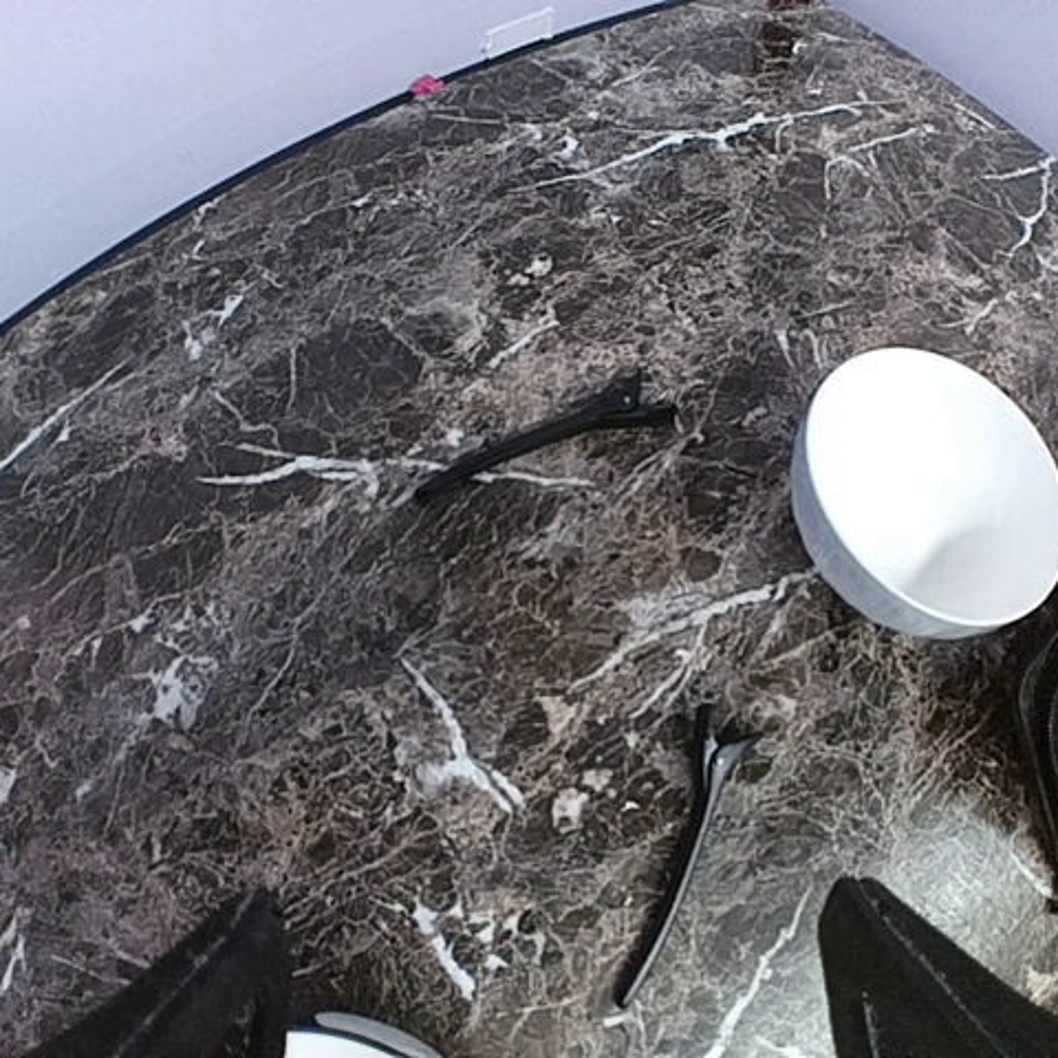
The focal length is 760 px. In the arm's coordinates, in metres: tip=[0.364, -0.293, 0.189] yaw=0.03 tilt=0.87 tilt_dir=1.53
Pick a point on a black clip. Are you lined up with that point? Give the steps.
Black clip: at (620, 408)
Going straight down, the gripper lands at: (520, 895)
Error right in the image: about 0.044 m
Error up in the image: about 0.197 m
Image right, in the arm's axes = (cos(yaw), sin(yaw)) = (cos(0.03), sin(0.03)) = (1.000, 0.030)
Image up, in the arm's axes = (-sin(yaw), cos(yaw)) = (-0.030, 1.000)
Move = error right * image right + error up * image up = 0.044 * (1.000, 0.030) + 0.197 * (-0.030, 1.000) = (0.038, 0.198) m
New position = tip + move = (0.364, -0.293) + (0.038, 0.198) = (0.402, -0.095) m
Length of the move = sqrt(0.038^2 + 0.198^2) = 0.202 m
Lined up (within 0.02 m)? 0.202 >= 0.02, so no
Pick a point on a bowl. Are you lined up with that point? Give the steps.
Bowl: at (924, 479)
Going straight down, the gripper lands at: (520, 895)
Error right in the image: about 0.174 m
Error up in the image: about 0.157 m
Image right, in the arm's axes = (cos(yaw), sin(yaw)) = (cos(0.03), sin(0.03)) = (1.000, 0.030)
Image up, in the arm's axes = (-sin(yaw), cos(yaw)) = (-0.030, 1.000)
Move = error right * image right + error up * image up = 0.174 * (1.000, 0.030) + 0.157 * (-0.030, 1.000) = (0.169, 0.162) m
New position = tip + move = (0.364, -0.293) + (0.169, 0.162) = (0.533, -0.131) m
Length of the move = sqrt(0.169^2 + 0.162^2) = 0.234 m
Lined up (within 0.02 m)? 0.234 >= 0.02, so no
